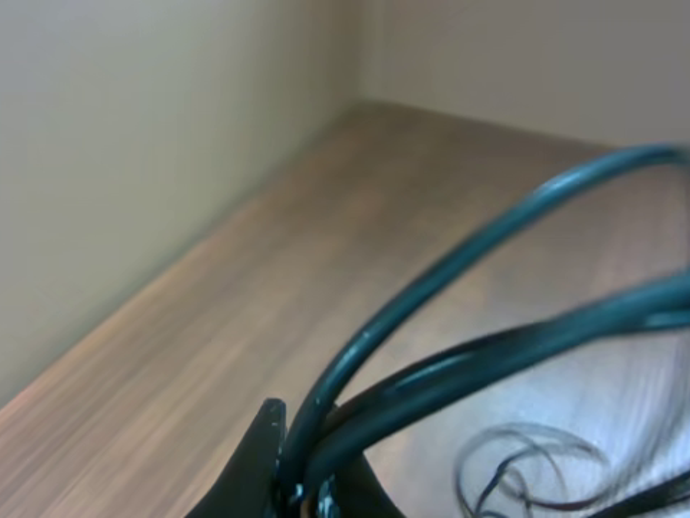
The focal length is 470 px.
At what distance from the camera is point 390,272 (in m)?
0.620

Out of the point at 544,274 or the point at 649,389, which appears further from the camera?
the point at 544,274

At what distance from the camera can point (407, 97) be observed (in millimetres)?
995

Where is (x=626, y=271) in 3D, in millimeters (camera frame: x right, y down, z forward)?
(356, 16, 624)

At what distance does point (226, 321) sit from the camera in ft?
1.823

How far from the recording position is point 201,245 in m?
0.660

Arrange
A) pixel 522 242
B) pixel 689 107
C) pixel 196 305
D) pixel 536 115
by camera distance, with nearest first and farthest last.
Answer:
pixel 196 305
pixel 522 242
pixel 689 107
pixel 536 115

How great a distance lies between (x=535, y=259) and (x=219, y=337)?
1.382ft

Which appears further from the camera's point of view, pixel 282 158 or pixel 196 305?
pixel 282 158

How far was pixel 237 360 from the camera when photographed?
0.515m

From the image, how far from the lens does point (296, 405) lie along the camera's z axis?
47.4 centimetres

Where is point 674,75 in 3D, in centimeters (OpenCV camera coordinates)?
(50.9, -28.5, 76.5)

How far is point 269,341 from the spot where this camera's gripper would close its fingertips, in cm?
45.1

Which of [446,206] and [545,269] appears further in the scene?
[446,206]

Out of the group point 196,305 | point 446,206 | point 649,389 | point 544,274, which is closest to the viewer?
point 649,389

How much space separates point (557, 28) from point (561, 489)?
71.4cm

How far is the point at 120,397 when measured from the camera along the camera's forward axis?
1.562ft

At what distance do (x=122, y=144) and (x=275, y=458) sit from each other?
20.75 inches

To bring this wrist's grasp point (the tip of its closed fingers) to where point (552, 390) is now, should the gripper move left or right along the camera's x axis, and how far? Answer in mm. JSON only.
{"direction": "right", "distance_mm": 220}

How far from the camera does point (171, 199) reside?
1.987 ft

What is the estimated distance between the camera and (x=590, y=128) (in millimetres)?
867

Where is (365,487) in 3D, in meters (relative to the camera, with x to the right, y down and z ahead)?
(0.003, 0.030, 0.062)

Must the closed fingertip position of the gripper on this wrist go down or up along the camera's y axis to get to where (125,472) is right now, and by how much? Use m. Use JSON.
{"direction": "down", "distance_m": 0.167}

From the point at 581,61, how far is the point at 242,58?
56.7 cm

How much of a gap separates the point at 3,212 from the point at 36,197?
0.114 ft

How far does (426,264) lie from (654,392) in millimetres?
277

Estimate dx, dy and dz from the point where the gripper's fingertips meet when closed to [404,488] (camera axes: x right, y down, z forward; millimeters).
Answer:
(61, 169, 322)
